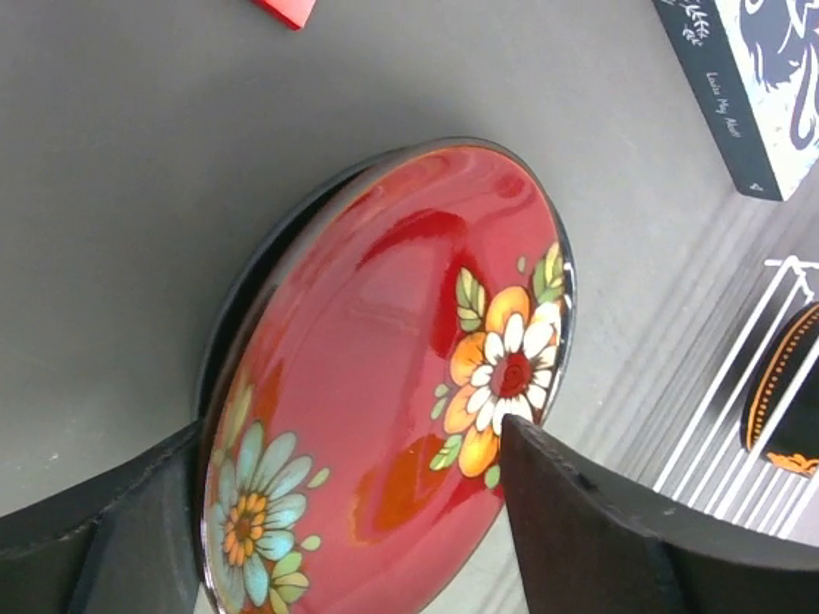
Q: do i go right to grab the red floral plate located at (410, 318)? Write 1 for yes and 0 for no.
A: 1
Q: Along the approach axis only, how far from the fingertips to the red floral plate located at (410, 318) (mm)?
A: Roughly 37 mm
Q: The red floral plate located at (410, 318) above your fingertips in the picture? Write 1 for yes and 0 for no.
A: 1
